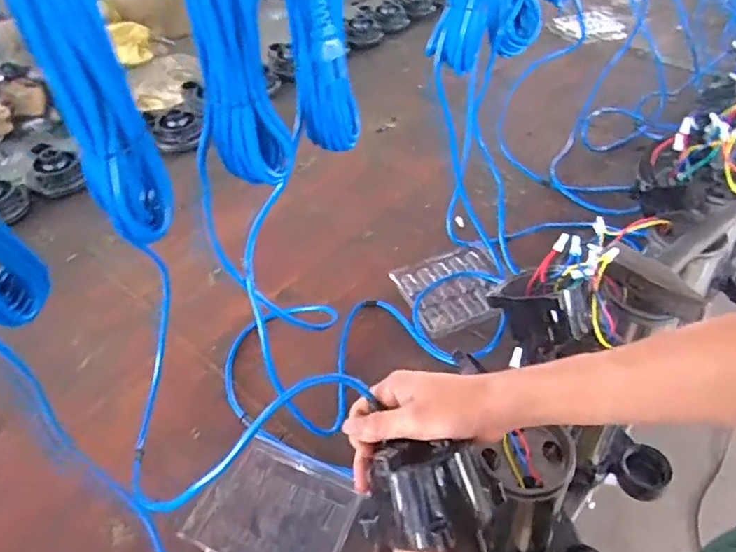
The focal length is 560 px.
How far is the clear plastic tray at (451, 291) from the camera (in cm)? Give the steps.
Endpoints: (407, 306), (495, 272)
True span: about 15.0 cm
Span in the image = sqrt((495 - 407)^2 + (306 - 272)^2) = 94 px
Distance = focal length * true span / span in the image = 560 * 15.0 / 94 = 89.4 cm
